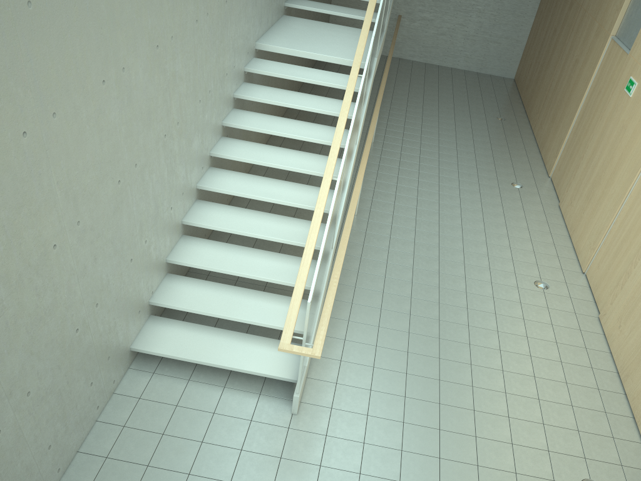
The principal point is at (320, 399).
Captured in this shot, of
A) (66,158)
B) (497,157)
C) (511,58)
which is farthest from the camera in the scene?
(511,58)

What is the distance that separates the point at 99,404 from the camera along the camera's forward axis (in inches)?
169

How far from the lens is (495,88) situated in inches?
485

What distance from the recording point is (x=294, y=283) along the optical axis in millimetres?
5107

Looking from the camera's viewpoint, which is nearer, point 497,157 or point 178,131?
point 178,131

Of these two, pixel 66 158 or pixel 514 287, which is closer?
pixel 66 158

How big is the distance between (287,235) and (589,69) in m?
6.13

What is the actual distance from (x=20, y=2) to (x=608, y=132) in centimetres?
698

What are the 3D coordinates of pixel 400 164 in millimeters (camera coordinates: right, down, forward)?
(1303, -3810, 8613)

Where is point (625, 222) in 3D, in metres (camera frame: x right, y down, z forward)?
(3.48, -2.02, 6.06)

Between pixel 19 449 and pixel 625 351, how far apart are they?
5.51 meters

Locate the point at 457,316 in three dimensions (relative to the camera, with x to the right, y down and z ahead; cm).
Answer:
(151, -92, 589)

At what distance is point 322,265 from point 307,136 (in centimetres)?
248

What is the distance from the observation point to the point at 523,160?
9381 mm

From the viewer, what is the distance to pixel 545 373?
17.7ft

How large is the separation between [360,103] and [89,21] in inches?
115

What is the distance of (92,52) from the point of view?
3229 mm

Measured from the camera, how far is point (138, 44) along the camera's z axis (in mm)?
3768

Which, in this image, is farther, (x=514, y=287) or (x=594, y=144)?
(x=594, y=144)

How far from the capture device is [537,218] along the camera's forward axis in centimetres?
783

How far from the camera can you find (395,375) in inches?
201

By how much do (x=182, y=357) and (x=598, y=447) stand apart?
3.79 metres

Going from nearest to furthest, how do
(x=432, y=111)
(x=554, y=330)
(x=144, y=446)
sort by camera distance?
1. (x=144, y=446)
2. (x=554, y=330)
3. (x=432, y=111)
